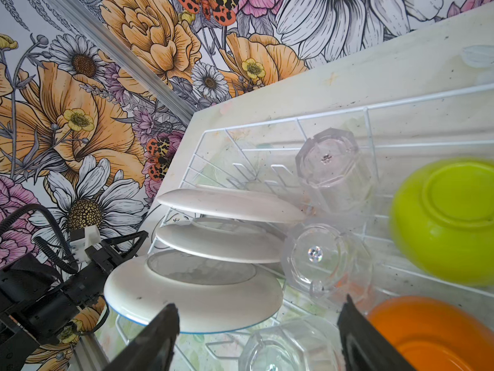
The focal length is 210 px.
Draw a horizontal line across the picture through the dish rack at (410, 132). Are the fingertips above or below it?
below
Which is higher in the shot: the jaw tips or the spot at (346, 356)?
the jaw tips
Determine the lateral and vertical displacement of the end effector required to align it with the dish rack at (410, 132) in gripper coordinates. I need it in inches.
8.5in right, 1.3in up
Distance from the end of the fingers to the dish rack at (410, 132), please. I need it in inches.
around 12.6in
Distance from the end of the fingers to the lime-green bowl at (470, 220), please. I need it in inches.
around 6.9in
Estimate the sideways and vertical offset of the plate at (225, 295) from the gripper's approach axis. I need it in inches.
1.1in left, 3.2in down
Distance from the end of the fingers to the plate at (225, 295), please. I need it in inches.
around 4.6in
